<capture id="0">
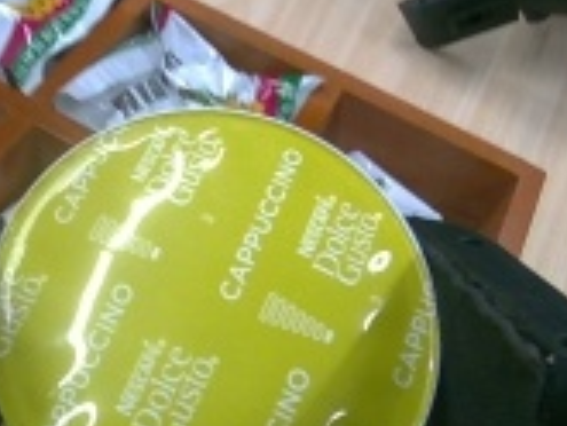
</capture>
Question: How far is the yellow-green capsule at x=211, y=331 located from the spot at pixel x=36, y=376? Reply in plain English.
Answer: I get 2.1 cm.

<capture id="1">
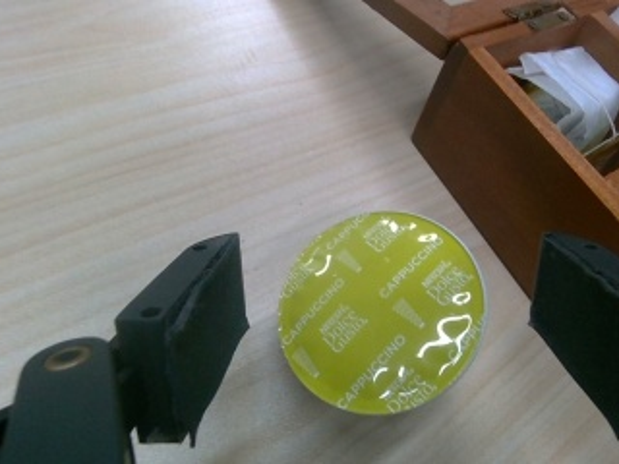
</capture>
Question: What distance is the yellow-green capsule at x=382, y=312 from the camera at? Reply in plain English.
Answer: Maybe 10.6 cm.

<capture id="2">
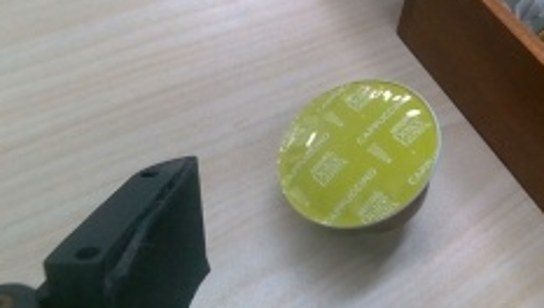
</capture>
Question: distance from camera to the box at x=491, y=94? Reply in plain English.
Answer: Approximately 18.4 cm.

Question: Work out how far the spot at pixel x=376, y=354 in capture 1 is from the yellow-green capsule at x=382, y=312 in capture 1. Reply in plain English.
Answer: Looks like 1.1 cm.

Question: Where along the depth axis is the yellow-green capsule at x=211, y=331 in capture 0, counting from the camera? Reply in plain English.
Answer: The depth is 8.5 cm.

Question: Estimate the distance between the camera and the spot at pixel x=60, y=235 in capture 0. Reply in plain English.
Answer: Roughly 8.5 cm.

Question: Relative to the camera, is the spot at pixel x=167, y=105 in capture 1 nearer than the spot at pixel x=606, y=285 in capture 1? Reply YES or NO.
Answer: NO.

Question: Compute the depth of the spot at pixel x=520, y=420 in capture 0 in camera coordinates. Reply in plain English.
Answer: I'd say 7.8 cm.

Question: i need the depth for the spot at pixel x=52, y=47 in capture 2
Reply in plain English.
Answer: Approximately 22.3 cm.

